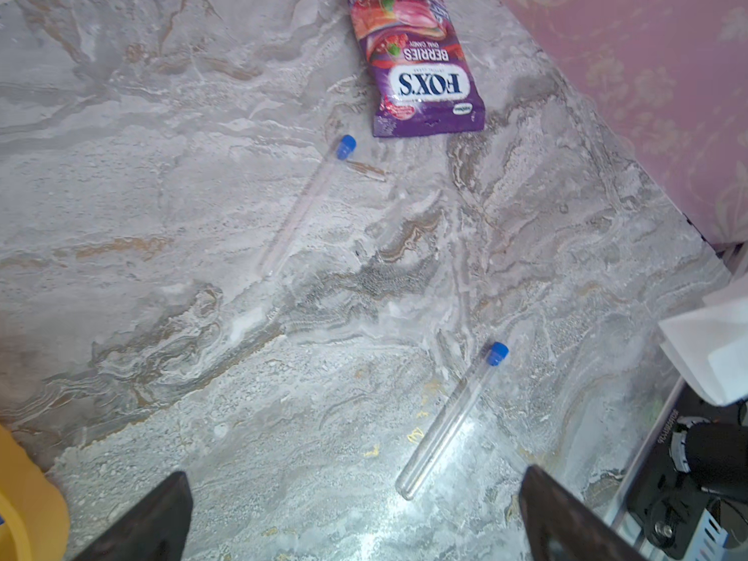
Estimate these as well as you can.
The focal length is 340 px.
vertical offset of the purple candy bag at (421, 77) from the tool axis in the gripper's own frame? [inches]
up by 4.7 inches

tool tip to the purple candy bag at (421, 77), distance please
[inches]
14.6 inches

